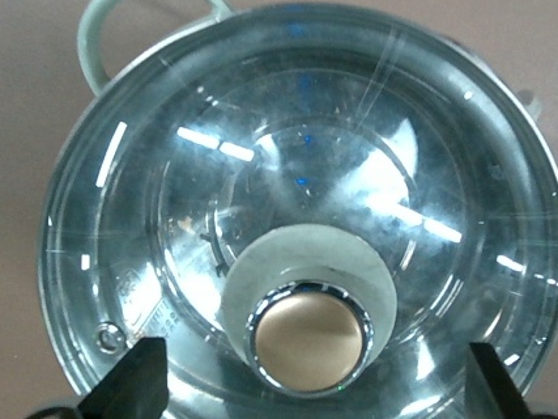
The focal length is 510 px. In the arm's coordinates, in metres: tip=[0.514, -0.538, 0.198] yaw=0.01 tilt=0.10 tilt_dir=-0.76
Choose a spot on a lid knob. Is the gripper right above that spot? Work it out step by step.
Lid knob: at (309, 338)
Spot straight below the gripper: (317, 356)
Offset right in the picture ≈ -0.002 m
Offset up in the picture ≈ 0.007 m
Picture right, in the arm's axes = (cos(yaw), sin(yaw)) = (cos(0.01), sin(0.01)) = (1.000, 0.010)
Picture up, in the arm's axes = (-sin(yaw), cos(yaw)) = (-0.010, 1.000)
Move = offset right × picture right + offset up × picture up = -0.002 × (1.000, 0.010) + 0.007 × (-0.010, 1.000) = (-0.002, 0.007) m
Target = tip + move = (0.514, -0.538) + (-0.002, 0.007) = (0.512, -0.531) m
Distance to move = √((-0.002)² + 0.007²) = 0.007 m
Lined up (within 0.02 m)? 0.007 < 0.02, so yes
